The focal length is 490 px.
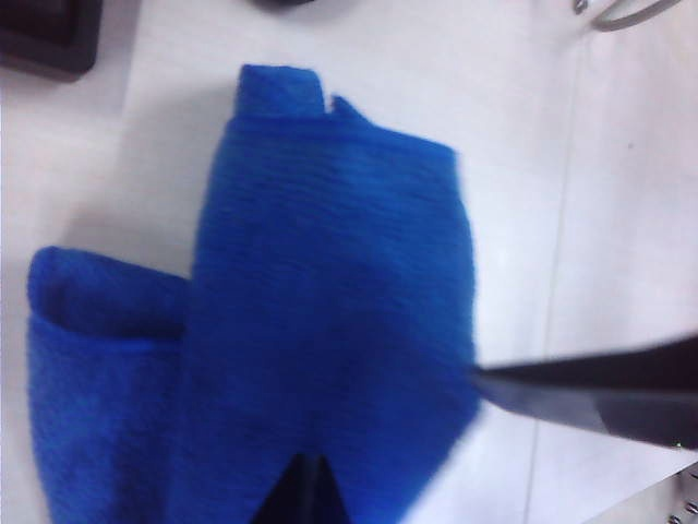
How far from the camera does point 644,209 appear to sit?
0.41 meters

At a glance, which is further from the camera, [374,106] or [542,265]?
[542,265]

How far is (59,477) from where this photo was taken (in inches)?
4.90

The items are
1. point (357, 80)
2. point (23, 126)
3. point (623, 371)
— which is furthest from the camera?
point (357, 80)

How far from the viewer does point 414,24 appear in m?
0.22

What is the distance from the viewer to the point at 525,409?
0.12 metres

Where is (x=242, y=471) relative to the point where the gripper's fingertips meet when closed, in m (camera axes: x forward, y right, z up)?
(0.031, -0.020, -0.015)

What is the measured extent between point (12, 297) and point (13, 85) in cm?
5.4

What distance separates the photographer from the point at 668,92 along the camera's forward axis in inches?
17.23

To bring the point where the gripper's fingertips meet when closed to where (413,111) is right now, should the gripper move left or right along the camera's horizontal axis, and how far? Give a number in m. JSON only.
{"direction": "right", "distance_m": 0.034}

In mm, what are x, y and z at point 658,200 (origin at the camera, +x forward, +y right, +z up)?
(438, 264, 55)

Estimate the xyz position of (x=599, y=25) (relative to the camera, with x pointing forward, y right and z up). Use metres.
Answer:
(0.339, 0.164, 0.162)

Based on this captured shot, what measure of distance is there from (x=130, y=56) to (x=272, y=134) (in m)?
0.06

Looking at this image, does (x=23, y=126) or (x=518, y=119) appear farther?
(x=518, y=119)

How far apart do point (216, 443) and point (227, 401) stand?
12mm

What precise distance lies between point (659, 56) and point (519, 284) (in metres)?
0.27

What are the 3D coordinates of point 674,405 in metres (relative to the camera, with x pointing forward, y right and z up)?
(0.109, 0.069, -0.031)

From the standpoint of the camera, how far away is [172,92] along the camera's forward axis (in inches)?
6.01

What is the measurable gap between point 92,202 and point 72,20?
0.05 meters

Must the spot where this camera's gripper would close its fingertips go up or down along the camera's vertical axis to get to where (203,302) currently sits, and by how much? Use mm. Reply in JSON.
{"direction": "up", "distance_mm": 28}

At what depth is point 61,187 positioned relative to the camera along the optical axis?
5.29 inches

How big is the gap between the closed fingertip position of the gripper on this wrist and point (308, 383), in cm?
3.1

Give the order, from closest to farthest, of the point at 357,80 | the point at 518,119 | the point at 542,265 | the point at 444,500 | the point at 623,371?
1. the point at 623,371
2. the point at 357,80
3. the point at 444,500
4. the point at 518,119
5. the point at 542,265

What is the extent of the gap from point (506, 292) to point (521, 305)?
20mm

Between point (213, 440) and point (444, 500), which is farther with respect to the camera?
point (444, 500)

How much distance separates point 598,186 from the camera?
355mm

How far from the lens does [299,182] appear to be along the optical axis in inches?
4.54
